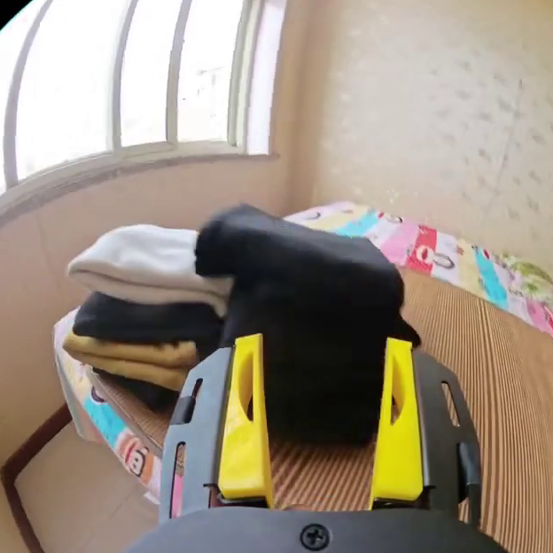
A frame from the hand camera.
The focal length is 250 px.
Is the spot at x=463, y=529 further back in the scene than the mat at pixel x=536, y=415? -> no
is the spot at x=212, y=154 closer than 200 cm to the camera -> yes
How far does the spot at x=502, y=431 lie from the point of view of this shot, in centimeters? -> 24.4 cm
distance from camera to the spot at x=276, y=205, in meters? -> 1.645 m
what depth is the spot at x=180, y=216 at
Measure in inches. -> 44.6 in
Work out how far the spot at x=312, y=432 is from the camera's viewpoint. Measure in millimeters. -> 256 mm
